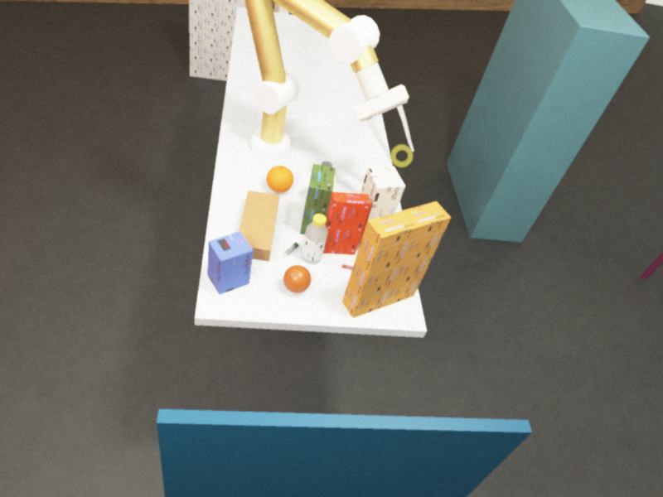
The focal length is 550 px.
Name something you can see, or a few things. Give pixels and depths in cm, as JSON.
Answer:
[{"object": "box", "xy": [394, 258], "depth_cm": 115.9}, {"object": "bottle", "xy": [314, 240], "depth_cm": 129.8}]

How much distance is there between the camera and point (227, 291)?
1253 millimetres

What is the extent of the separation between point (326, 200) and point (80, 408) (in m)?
1.086

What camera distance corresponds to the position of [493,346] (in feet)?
7.261

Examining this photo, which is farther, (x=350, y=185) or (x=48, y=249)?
(x=48, y=249)

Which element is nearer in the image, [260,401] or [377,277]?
[377,277]

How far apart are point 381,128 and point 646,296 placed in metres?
1.633

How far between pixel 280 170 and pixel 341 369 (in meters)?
0.863

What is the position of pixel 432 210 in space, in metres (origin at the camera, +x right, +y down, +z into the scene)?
(0.212, -0.079, 1.158)

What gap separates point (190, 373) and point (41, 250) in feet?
2.639

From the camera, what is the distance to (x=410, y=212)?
114.2cm

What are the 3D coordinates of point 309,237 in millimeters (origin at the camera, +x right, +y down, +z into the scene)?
(-52, -26, 1298)

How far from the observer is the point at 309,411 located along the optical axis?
1880mm

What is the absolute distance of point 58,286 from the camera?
6.688 feet

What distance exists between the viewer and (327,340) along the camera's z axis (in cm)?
208.9

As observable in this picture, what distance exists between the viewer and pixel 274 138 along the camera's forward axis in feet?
5.220

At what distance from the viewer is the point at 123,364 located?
1.875 metres
